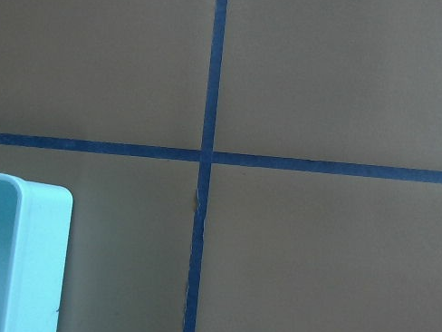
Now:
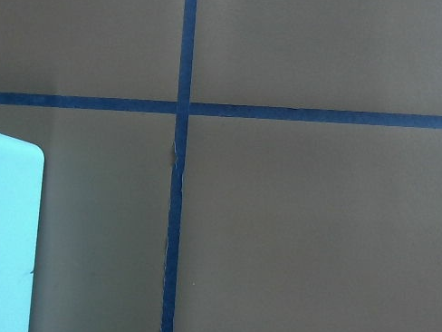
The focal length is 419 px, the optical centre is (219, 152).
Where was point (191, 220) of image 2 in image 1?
[211, 265]
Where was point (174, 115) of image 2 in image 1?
[197, 163]
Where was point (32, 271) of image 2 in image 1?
[57, 309]
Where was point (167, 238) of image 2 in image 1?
[187, 280]
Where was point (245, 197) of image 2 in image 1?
[263, 244]
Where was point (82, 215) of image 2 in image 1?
[107, 256]
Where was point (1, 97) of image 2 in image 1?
[34, 140]
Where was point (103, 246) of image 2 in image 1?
[126, 286]
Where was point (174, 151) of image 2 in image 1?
[196, 197]
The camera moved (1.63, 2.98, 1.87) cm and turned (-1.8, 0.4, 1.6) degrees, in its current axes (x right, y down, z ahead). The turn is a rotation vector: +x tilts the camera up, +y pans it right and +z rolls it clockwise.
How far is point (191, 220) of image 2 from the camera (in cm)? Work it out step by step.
Same point in image 1: (211, 265)
Lens distortion: small
Corrected for the turn = (211, 265) rotated by (1.8, -0.4, -1.6) degrees = (211, 251)
Parallax in y = 251 - 220 = 31 px
Pixels from centre = 251 - 152 = 99 px
Depth = (focal length × move down - pixels from centre × move ahead) / parallax = (419 × 2.98 - 99 × 1.87) / 31 = (1248.62 - 185.13) / 31 = 1063.49 / 31 = 34.3 cm
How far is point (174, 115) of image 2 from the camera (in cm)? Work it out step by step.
Same point in image 1: (197, 163)
Lens distortion: small
Corrected for the turn = (197, 163) rotated by (1.8, -0.4, -1.6) degrees = (194, 150)
Parallax in y = 150 - 115 = 35 px
Pixels from centre = 150 - 152 = -2 px
Depth = (focal length × move down - pixels from centre × move ahead) / parallax = (419 × 2.98 - (-2) × 1.87) / 35 = (1248.62 - (-3.74)) / 35 = 1252.36 / 35 = 35.8 cm
